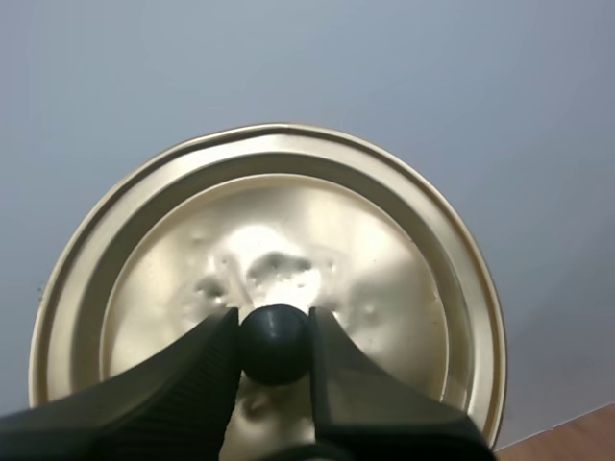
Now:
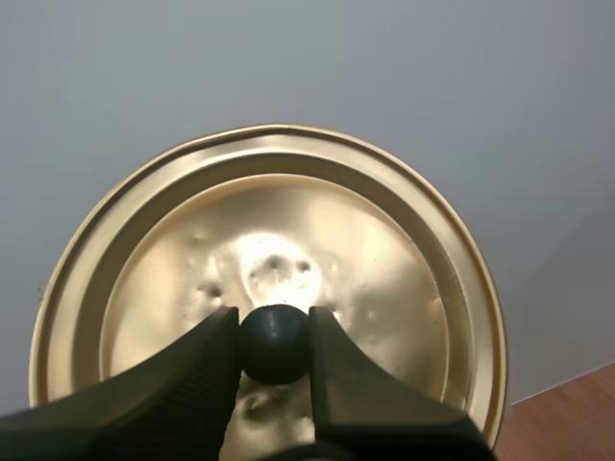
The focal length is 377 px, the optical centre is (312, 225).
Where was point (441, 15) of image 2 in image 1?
[433, 85]
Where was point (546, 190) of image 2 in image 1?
[541, 228]
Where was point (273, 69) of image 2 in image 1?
hidden
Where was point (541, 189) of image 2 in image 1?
[536, 227]
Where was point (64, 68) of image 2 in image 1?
[128, 138]
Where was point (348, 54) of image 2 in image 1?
[356, 119]
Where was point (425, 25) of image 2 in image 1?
[420, 93]
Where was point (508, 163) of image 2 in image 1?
[503, 205]
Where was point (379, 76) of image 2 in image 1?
[383, 135]
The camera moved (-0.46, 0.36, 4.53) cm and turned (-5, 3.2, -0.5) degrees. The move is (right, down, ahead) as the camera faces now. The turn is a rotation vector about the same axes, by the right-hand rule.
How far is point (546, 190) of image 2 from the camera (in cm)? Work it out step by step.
Match in image 1: (541, 228)
Lens distortion: small
Corrected for the turn = (541, 228) rotated by (5, -3.2, 0.5) degrees = (514, 197)
Shift in x = 514 − 546 = -32 px
Pixels from centre = 514 − 312 = 202 px
Depth = (focal length × move right − pixels from centre × move ahead) / shift = (377 × (-0.46) − 202 × 4.53) / (-32) = (-173.42 − 915.06) / (-32) = -1088.48 / (-32) = 34.0 cm
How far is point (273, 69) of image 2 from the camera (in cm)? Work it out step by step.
Match in image 1: hidden, so can't triangulate
Depth ≈ 25.3 cm
